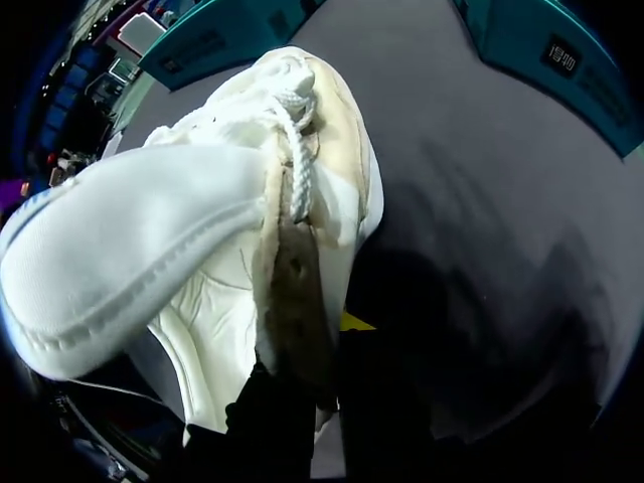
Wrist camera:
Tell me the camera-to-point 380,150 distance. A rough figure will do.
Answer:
About 17 centimeters.
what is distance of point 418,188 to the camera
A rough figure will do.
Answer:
About 15 centimeters.
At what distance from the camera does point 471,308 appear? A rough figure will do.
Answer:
About 13 centimeters.
